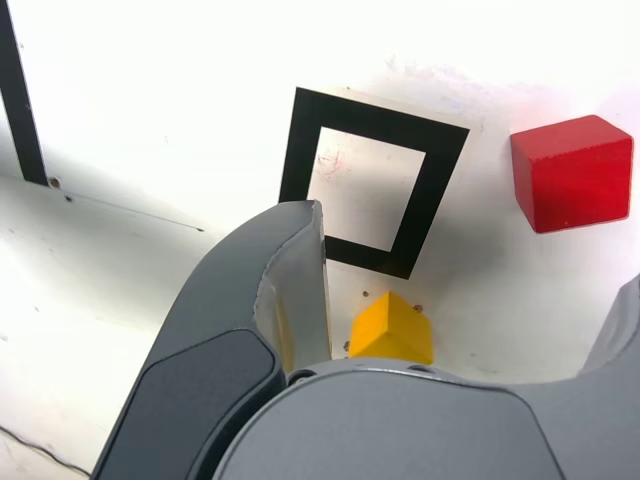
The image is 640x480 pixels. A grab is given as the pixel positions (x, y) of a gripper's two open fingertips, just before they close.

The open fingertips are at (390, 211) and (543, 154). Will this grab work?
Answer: No

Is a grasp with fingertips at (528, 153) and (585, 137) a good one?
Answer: No

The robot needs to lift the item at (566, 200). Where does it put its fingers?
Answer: [[492, 212], [621, 95]]

